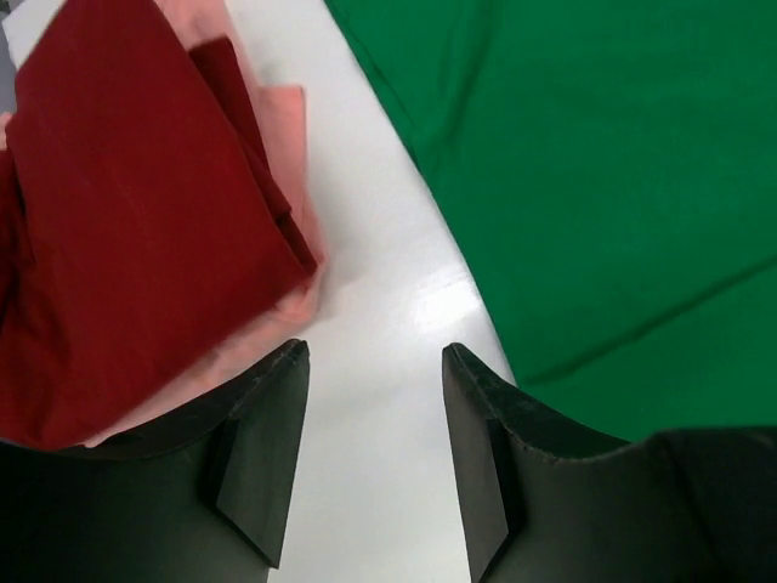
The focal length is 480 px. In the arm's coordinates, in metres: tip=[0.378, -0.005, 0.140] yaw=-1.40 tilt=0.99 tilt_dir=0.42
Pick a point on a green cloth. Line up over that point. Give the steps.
Green cloth: at (589, 140)
Spot straight below the gripper: (460, 337)
Gap right in the picture ~ 0.070 m
Gap up in the picture ~ 0.101 m
Picture right, in the arm's axes = (cos(yaw), sin(yaw)) = (cos(-1.40), sin(-1.40)) = (0.170, -0.985)
Picture up, in the arm's axes = (-sin(yaw), cos(yaw)) = (0.985, 0.170)
Move = gap right * picture right + gap up * picture up = 0.070 * (0.170, -0.985) + 0.101 * (0.985, 0.170) = (0.111, -0.052) m
Target = tip + move = (0.378, -0.005) + (0.111, -0.052) = (0.489, -0.057) m
Length of the move = sqrt(0.111**2 + (-0.052)**2) = 0.123 m
Already lined up (within 0.02 m)? 0.123 >= 0.02, so no
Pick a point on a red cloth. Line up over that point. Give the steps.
Red cloth: at (149, 236)
Spot straight below the gripper: (460, 337)
Gap right in the picture ~ -0.154 m
Gap up in the picture ~ 0.057 m
Picture right, in the arm's axes = (cos(yaw), sin(yaw)) = (cos(-1.40), sin(-1.40)) = (0.170, -0.985)
Picture up, in the arm's axes = (-sin(yaw), cos(yaw)) = (0.985, 0.170)
Move = gap right * picture right + gap up * picture up = -0.154 * (0.170, -0.985) + 0.057 * (0.985, 0.170) = (0.030, 0.161) m
Target = tip + move = (0.378, -0.005) + (0.030, 0.161) = (0.408, 0.156) m
Length of the move = sqrt(0.030**2 + 0.161**2) = 0.164 m
Already lined up (within 0.02 m)? 0.164 >= 0.02, so no
